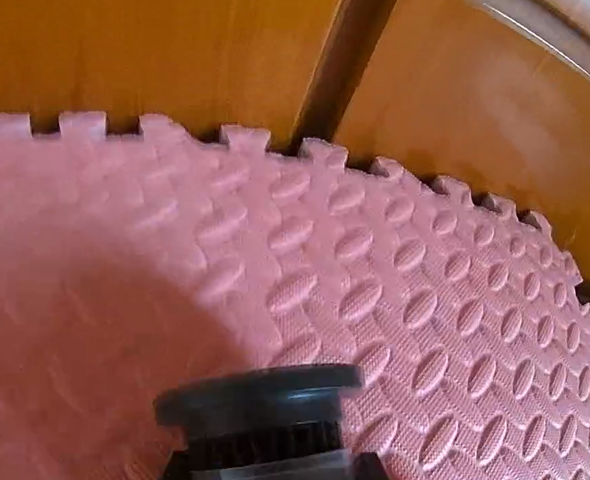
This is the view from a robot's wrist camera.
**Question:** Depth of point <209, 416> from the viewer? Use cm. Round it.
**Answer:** 9 cm.

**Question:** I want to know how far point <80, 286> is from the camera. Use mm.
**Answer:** 144 mm.

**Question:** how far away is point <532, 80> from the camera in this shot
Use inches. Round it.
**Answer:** 8 in.

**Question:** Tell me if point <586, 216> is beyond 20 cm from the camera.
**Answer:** Yes.

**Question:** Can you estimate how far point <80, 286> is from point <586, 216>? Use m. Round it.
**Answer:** 0.36 m.

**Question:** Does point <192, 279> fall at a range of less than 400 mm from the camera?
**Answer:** Yes.

